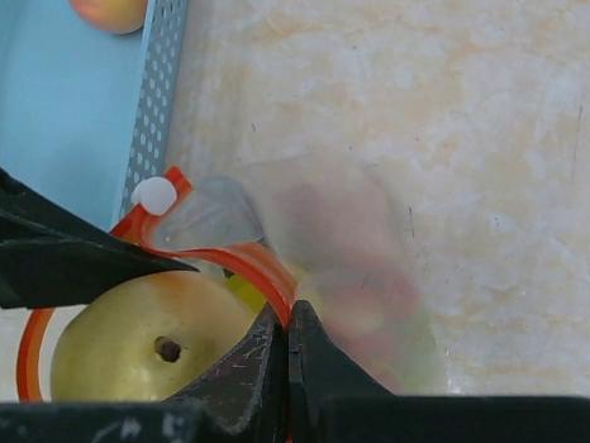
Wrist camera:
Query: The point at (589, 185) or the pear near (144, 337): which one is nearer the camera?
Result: pear near (144, 337)
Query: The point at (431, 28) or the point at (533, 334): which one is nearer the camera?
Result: point at (533, 334)
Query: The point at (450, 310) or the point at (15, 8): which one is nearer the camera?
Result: point at (450, 310)
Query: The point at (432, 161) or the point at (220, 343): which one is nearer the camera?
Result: point at (220, 343)
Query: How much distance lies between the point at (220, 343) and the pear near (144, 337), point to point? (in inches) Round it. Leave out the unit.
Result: 1
